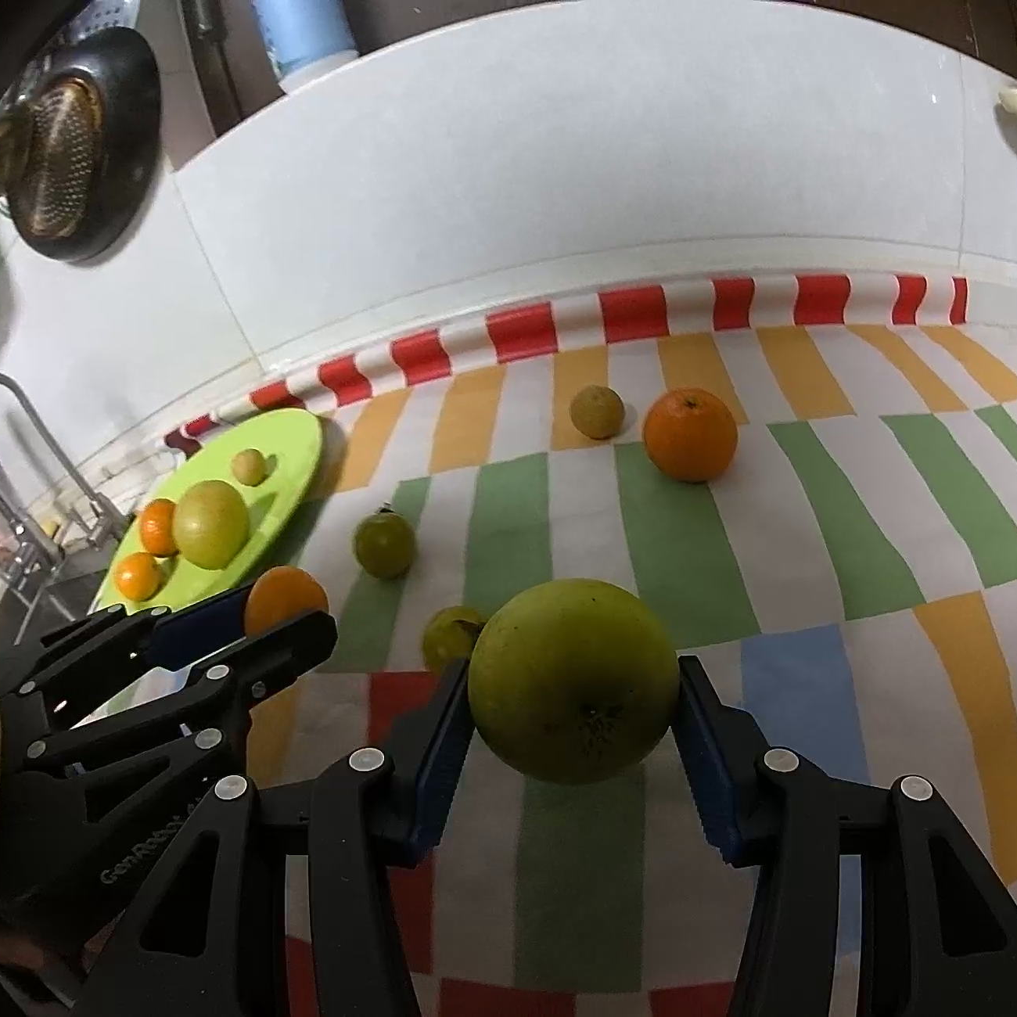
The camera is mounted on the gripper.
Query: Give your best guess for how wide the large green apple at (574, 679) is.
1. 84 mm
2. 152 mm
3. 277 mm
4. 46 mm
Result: 4. 46 mm
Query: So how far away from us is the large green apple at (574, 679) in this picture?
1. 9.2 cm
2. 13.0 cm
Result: 1. 9.2 cm
